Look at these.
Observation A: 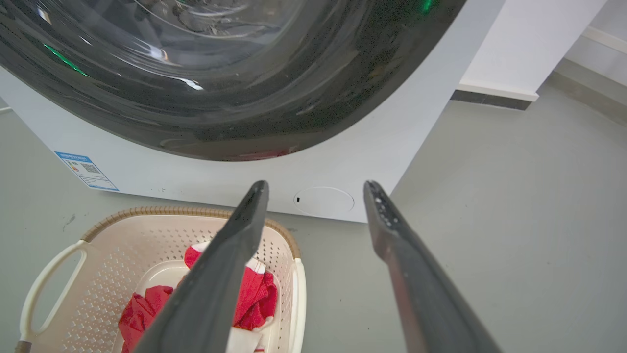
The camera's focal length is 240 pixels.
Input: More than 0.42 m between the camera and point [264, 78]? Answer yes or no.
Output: no
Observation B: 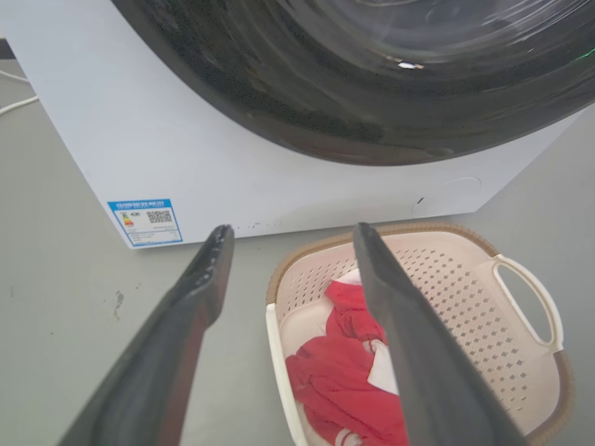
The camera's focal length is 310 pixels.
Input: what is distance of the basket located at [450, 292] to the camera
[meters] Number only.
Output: 0.434
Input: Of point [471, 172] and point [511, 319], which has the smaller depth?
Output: point [511, 319]
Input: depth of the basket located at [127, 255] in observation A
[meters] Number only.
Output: 0.380
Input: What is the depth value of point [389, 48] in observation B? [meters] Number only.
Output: 0.240
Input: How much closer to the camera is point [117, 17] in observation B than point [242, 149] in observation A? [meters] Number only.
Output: 0.093
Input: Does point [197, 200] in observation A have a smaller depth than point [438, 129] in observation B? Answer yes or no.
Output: no
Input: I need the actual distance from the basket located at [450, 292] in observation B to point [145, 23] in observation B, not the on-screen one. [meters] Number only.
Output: 0.459
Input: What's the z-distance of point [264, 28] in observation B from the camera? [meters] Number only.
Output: 0.195
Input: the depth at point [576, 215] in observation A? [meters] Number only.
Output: 0.577
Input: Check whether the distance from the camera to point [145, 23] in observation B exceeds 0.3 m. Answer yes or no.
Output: no
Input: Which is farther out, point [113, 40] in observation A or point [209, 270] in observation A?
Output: point [113, 40] in observation A
